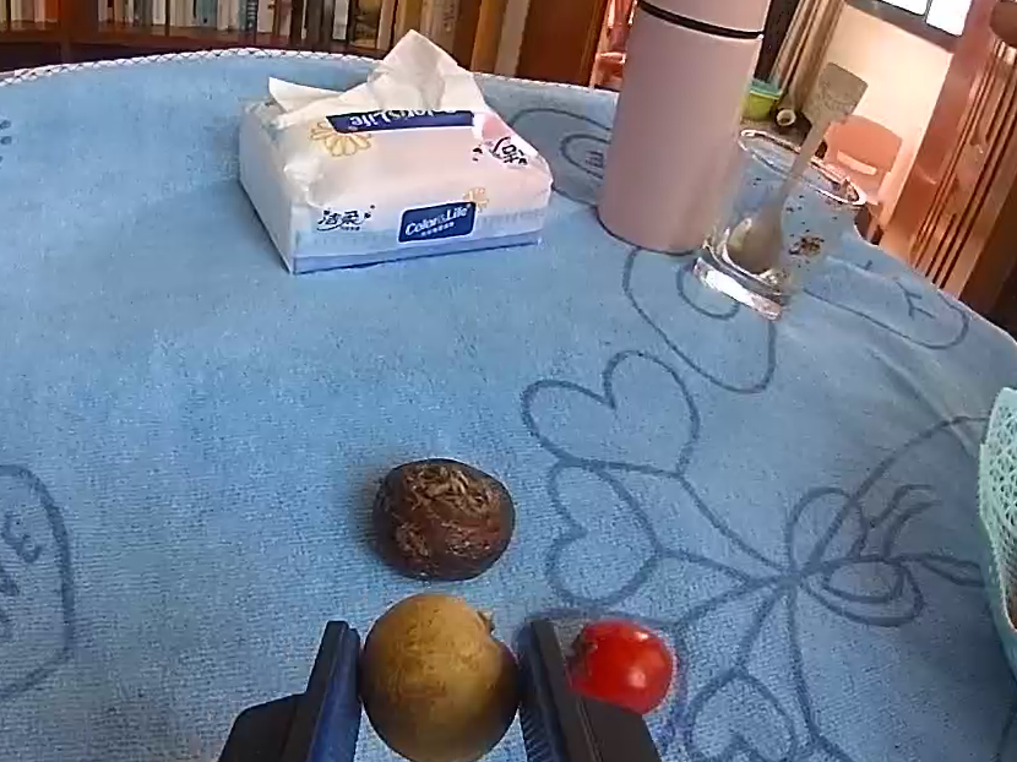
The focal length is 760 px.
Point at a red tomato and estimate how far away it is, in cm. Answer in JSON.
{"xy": [619, 662], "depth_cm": 18.0}
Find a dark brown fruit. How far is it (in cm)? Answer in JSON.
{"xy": [442, 518], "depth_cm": 20.4}
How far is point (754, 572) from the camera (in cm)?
23.1
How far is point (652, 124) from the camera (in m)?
0.335
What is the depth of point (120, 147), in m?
0.348
